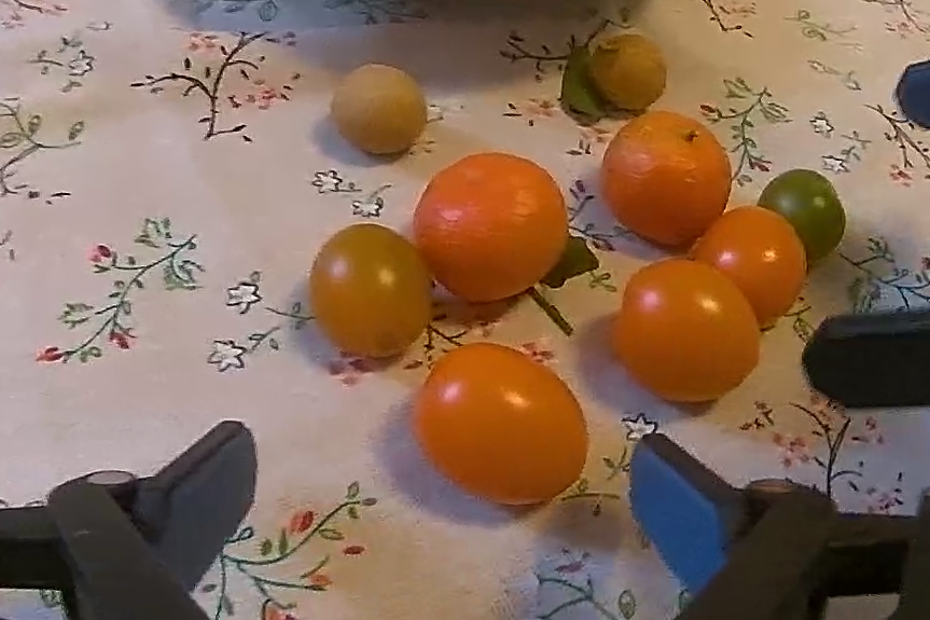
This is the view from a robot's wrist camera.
The orange tomato at (498, 422) is roughly thirty-seven millimetres across.
The range from the camera to the orange tomato at (498, 422) is one hundred fifty-four millimetres.
